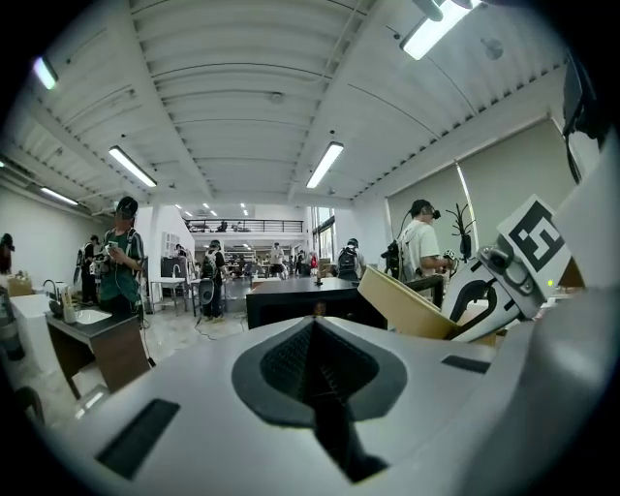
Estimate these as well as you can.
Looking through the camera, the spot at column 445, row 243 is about 1.9 meters away.
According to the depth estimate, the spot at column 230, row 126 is 1.4 meters from the camera.
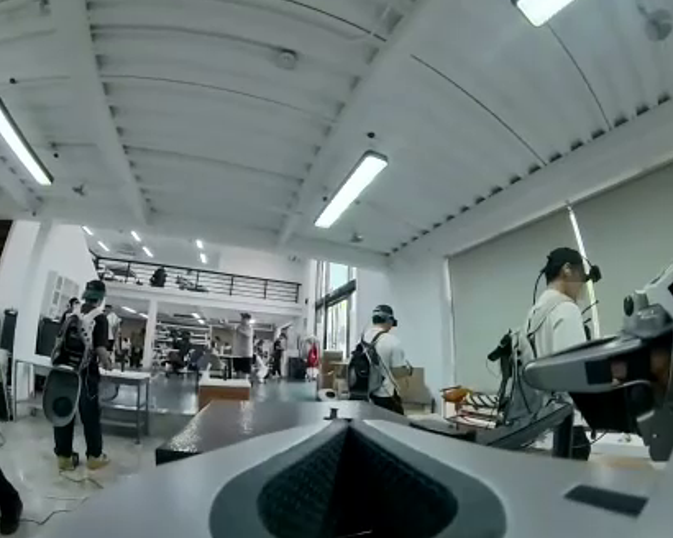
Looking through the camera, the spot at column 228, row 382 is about 2.4 meters away.
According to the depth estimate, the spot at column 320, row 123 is 1.8 meters from the camera.
